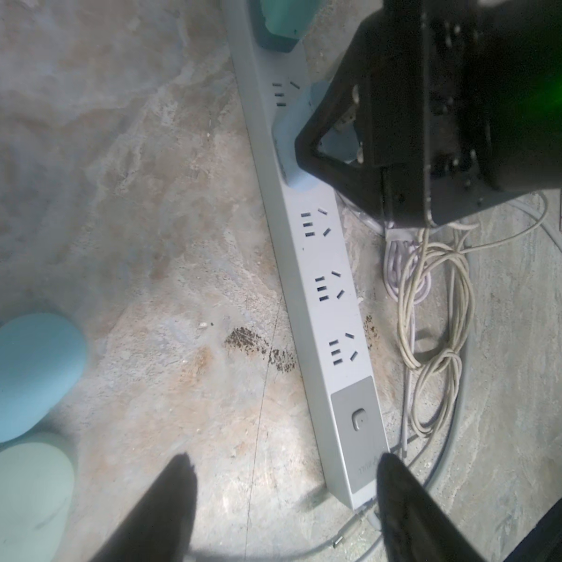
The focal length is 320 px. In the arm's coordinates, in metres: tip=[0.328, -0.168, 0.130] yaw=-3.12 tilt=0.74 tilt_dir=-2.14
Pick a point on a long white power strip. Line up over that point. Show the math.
Long white power strip: pixel (272, 75)
Where the gripper would land: (198, 393)
Gap right in the picture ≈ 0.038 m
Gap up in the picture ≈ 0.198 m
Picture right, in the arm's axes = (cos(yaw), sin(yaw)) = (cos(-3.12), sin(-3.12)) = (-1.000, -0.022)
Picture up, in the arm's axes = (-sin(yaw), cos(yaw)) = (0.022, -1.000)
Move = gap right · picture right + gap up · picture up = 0.038 · (-1.000, -0.022) + 0.198 · (0.022, -1.000) = (-0.034, -0.199) m
New position = tip + move = (0.328, -0.168) + (-0.034, -0.199) = (0.294, -0.367) m
Length of the move = √((-0.034)² + (-0.199)²) = 0.202 m
Lined up before moving (within 0.02 m)? 0.202 ≥ 0.02, so no
